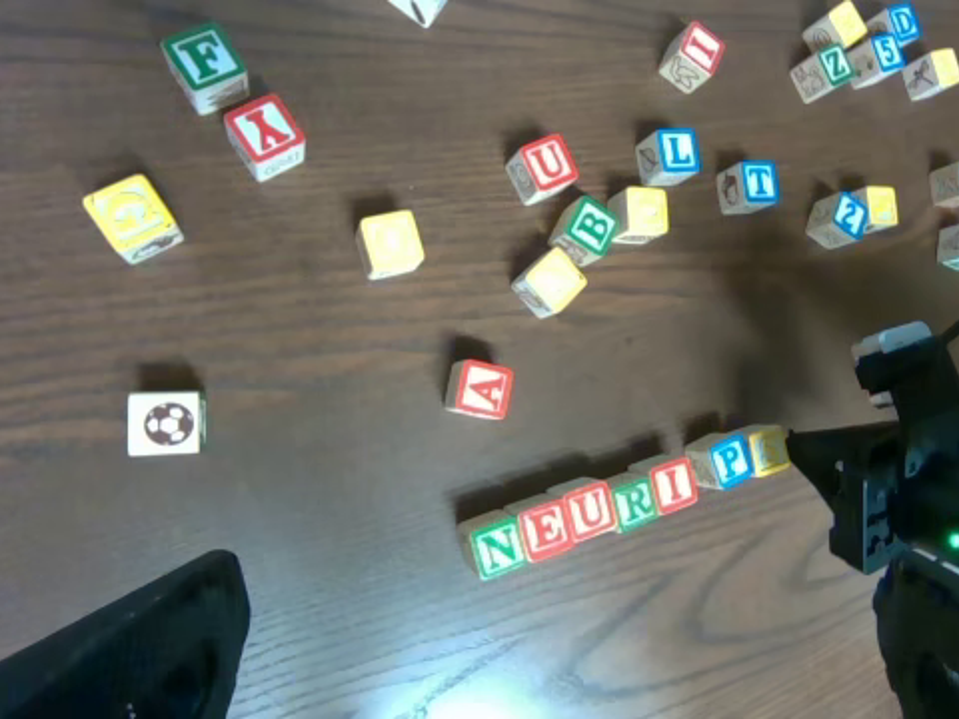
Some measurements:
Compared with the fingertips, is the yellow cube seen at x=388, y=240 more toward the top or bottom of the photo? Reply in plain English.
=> The yellow cube seen at x=388, y=240 is nearer the top of the photo than the fingertips.
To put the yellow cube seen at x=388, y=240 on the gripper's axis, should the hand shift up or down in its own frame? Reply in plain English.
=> To aim directly at the yellow cube seen at x=388, y=240, the end effector must shift, in its own frame, down.
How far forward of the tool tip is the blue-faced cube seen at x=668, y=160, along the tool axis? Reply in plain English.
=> The axial distance from the jaws to the blue-faced cube seen at x=668, y=160 is 0.380 metres.
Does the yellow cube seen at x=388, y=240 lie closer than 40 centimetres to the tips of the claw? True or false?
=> true
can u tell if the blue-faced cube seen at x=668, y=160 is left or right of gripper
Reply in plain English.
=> For alignment with the blue-faced cube seen at x=668, y=160, the direction of travel is right.
